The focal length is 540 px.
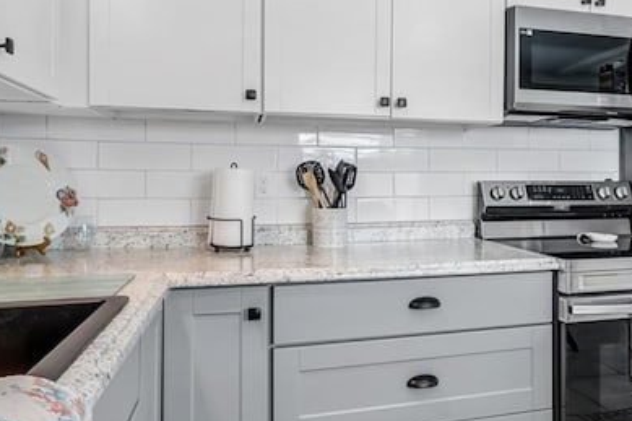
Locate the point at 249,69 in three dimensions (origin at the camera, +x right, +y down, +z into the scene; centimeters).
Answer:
(-22, -49, 188)

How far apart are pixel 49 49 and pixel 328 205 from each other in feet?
3.53

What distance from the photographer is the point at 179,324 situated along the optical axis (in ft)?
5.38

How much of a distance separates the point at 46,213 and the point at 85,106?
45 cm

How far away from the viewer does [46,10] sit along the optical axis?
5.30 ft

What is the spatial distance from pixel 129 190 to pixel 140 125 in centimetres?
26

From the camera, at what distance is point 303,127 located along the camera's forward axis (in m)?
2.24

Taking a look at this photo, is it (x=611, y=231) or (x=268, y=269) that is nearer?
(x=268, y=269)

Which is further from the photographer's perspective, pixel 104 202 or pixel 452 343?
pixel 104 202

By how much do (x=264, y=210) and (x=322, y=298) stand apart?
0.68 m

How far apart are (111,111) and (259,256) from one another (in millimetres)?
710

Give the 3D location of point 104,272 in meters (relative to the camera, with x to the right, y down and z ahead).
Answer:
(-0.62, 0.18, 1.70)

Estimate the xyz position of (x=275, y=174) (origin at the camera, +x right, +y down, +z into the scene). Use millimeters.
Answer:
(-159, -149, 2242)

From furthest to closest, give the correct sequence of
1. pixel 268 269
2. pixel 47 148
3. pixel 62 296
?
1. pixel 47 148
2. pixel 268 269
3. pixel 62 296

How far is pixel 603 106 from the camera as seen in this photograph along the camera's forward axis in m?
2.00

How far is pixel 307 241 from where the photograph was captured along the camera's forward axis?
2.25m

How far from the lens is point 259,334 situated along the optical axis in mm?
1648

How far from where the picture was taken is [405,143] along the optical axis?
2.32 metres

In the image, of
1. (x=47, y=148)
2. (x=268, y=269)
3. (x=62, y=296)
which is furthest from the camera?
(x=47, y=148)

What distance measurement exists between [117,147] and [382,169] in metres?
1.06

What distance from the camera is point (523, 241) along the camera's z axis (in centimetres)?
226

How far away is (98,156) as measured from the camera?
216 cm

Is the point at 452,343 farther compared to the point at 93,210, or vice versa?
the point at 93,210
